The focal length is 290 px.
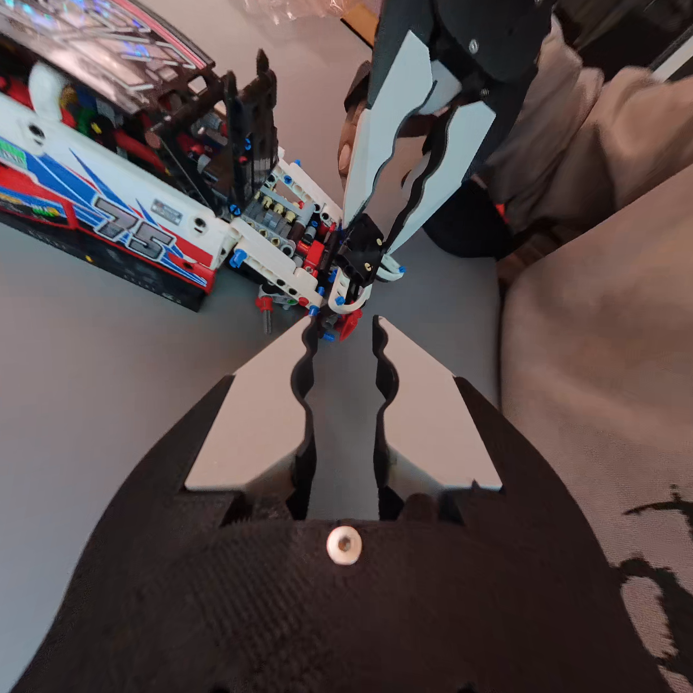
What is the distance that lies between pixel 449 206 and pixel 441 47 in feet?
0.650

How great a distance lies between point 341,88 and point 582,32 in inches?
236.39

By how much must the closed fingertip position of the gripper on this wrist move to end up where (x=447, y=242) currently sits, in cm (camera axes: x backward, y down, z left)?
(-17.2, -10.2, -11.2)

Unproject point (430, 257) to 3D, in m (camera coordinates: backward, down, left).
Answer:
(-0.313, -0.096, -0.090)

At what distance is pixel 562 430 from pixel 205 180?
0.907 feet

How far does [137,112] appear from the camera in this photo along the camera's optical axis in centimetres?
11.3

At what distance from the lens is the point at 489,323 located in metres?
0.315

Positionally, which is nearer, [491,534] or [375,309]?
[491,534]

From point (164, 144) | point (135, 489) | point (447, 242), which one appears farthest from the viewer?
point (447, 242)

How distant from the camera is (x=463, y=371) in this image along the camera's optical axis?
0.261m

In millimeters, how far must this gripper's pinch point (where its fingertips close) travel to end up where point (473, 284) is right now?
238

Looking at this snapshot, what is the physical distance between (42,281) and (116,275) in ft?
0.090

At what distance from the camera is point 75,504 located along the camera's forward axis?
11.2cm

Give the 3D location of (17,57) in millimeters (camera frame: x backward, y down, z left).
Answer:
(-113, -113, 128)

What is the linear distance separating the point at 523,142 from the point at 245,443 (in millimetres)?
359

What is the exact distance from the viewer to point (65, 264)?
141mm

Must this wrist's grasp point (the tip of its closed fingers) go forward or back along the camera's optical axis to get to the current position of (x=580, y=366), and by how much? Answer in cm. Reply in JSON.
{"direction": "forward", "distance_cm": 7.4}

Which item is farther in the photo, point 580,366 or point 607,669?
point 580,366

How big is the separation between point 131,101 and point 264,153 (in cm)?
5.5

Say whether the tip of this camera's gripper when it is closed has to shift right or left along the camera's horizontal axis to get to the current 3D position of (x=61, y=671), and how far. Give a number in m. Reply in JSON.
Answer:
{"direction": "left", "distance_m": 0.039}

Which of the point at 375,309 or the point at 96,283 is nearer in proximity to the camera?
the point at 96,283

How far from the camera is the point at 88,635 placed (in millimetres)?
43

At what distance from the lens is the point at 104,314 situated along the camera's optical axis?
0.141m

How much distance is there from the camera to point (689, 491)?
0.158 m

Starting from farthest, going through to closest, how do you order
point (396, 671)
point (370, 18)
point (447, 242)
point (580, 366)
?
point (370, 18), point (447, 242), point (580, 366), point (396, 671)

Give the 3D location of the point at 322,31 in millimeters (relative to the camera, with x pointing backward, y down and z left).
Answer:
(-413, -447, 34)

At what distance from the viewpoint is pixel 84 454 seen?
0.118 m
